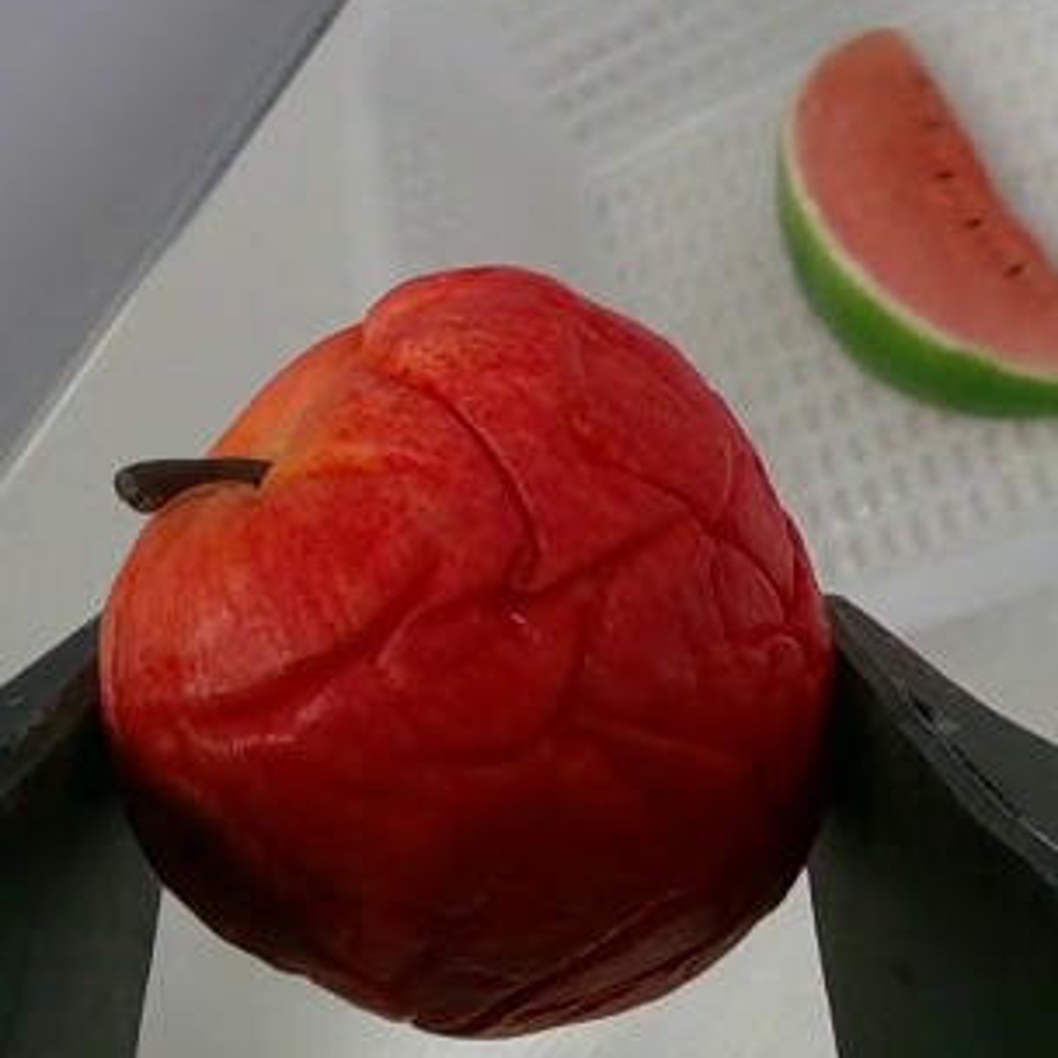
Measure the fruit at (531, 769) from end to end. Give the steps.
True span ≈ 6.0 cm
Edge pixels: (268, 385), (677, 982)
Span in the image = √((677 - 268)² + (982 - 385)²) = 724 px
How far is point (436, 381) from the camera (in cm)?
10.8
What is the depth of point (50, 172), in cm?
62.7
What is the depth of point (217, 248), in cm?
59.2
